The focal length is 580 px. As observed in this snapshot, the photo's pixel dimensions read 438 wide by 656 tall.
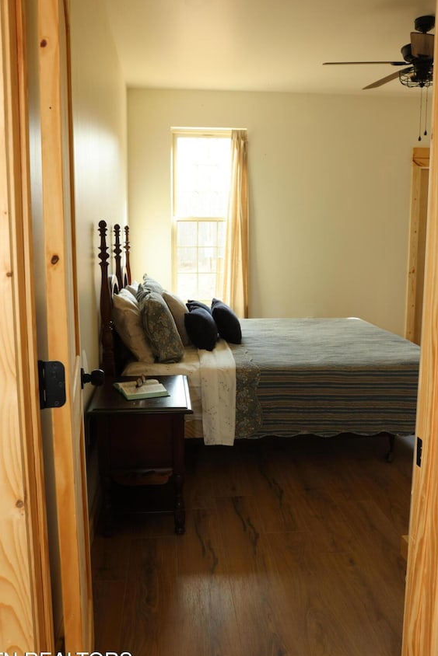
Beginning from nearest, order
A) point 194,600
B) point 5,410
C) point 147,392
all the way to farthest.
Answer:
point 5,410 → point 194,600 → point 147,392

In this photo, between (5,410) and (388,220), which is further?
(388,220)

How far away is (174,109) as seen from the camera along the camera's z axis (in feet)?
20.2

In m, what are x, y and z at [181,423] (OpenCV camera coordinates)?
(-0.18, 0.46, 2.80)

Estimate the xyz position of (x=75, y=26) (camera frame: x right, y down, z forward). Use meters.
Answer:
(-0.64, -1.33, 2.55)

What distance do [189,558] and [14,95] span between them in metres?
2.16

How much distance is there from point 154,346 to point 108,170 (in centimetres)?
144

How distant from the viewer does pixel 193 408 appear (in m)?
3.47

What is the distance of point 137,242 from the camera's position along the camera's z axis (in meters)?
6.36

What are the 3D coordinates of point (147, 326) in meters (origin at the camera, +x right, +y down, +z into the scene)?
(-0.44, -0.01, 3.53)

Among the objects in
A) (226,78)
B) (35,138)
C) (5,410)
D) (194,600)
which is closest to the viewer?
(5,410)

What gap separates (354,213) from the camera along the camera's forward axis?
6.55 metres

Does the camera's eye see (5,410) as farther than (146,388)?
No

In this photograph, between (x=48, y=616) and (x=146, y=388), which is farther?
(x=146, y=388)

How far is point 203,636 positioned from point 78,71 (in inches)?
96.4

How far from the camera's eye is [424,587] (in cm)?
133

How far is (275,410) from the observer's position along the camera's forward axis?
3499 mm

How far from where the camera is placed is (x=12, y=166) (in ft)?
3.59

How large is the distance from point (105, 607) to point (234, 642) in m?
0.53

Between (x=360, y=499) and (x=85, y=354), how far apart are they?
5.67ft

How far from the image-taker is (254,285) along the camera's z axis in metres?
6.53

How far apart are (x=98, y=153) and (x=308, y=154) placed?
3.47 m

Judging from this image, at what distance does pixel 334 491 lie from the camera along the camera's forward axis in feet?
10.8
